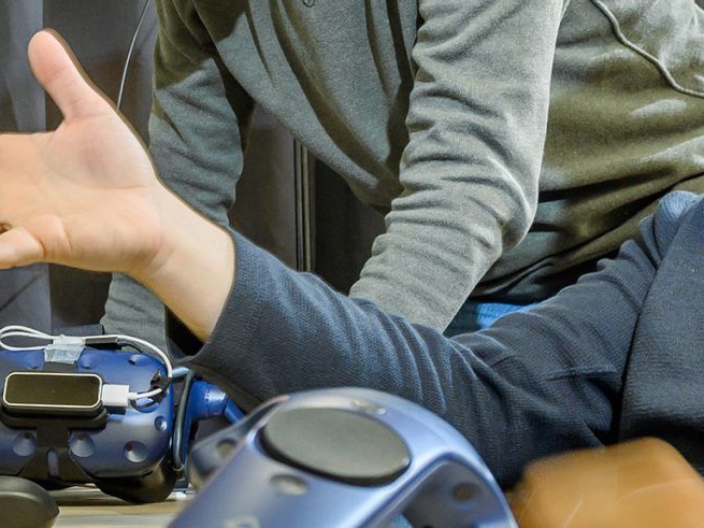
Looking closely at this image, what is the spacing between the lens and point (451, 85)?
1.26 metres

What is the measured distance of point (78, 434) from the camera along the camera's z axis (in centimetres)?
110

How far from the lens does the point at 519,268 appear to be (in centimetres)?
156

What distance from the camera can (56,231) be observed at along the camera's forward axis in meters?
0.72

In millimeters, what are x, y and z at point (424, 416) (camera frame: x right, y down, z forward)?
(23, 57, 498)

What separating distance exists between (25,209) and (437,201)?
0.52m

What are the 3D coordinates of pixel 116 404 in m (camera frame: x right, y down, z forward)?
(-0.21, 0.13, 1.11)

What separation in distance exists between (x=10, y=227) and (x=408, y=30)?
2.64 ft

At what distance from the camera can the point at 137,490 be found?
3.72ft

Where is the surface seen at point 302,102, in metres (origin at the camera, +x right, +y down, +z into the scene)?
(-0.07, -0.21, 1.62)

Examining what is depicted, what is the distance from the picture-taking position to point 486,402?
2.98 ft

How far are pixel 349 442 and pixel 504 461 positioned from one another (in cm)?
48

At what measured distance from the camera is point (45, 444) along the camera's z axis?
1102 mm

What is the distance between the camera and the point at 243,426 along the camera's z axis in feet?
1.56

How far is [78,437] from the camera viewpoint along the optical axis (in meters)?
1.10

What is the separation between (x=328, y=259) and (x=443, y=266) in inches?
39.3

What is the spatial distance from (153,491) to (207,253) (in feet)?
1.50
